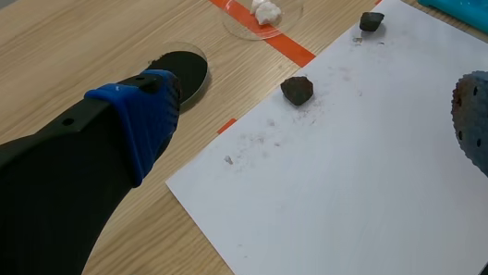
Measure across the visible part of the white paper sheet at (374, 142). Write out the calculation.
True size ≈ 21.3 cm
Edges: (309, 63), (480, 272)
Apparent size = sqrt((480 - 309)^2 + (272 - 63)^2) = 270 px
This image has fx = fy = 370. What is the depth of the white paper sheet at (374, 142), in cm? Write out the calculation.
Depth = focal length * true size / apparent size = 370 * 21.3 / 270 = 29.2 cm
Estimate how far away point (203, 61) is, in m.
0.369
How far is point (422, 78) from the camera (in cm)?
32.8
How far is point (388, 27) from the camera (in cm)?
37.0
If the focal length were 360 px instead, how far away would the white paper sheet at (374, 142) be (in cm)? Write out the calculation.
Depth = focal length * true size / apparent size = 360 * 21.3 / 270 = 28.4 cm
